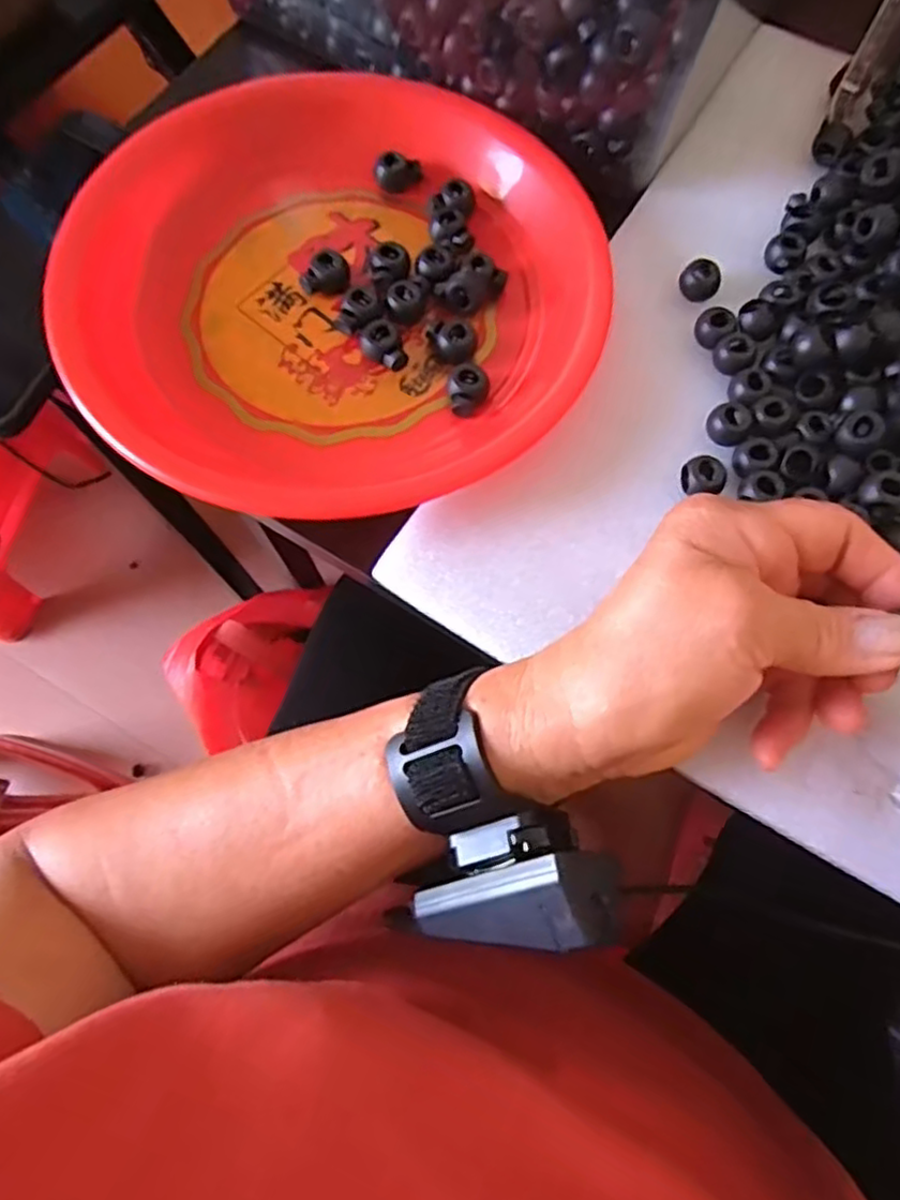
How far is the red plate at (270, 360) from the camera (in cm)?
31.5
